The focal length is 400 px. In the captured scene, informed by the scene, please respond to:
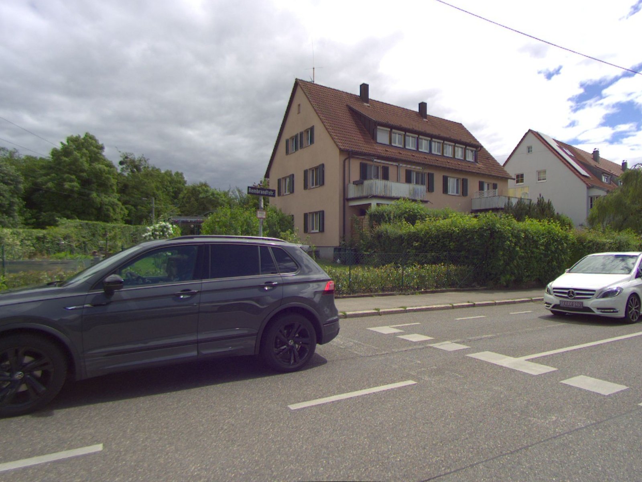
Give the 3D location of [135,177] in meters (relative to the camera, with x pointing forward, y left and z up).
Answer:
(78.86, 35.79, 11.86)

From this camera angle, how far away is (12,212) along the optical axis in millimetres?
54077

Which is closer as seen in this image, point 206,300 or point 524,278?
point 206,300

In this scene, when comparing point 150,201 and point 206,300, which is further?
point 150,201

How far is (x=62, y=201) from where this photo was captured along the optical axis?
63.2 meters

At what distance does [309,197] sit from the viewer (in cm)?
2656

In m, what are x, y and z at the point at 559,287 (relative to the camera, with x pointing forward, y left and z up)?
(9.16, -5.73, -1.06)

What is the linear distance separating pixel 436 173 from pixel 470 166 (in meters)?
3.51

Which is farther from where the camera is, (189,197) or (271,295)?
(189,197)

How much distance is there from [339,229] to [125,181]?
215 feet

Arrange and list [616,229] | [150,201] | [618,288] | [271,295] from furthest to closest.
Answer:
[150,201] → [616,229] → [618,288] → [271,295]

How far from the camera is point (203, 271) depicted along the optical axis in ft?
16.3

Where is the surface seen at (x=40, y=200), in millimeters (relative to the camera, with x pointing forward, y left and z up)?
(62631, 42492, 5936)

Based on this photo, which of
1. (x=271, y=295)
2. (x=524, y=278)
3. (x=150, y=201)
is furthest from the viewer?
(x=150, y=201)

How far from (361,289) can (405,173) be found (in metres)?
16.3

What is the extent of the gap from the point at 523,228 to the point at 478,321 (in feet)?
28.6

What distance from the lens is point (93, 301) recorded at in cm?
397

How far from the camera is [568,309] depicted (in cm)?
967

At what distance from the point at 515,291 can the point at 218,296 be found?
12073mm

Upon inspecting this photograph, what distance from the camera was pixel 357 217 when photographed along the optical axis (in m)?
22.2

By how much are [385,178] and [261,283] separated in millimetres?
18645

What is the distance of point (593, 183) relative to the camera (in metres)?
35.9

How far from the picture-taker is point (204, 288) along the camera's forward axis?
4.45 metres
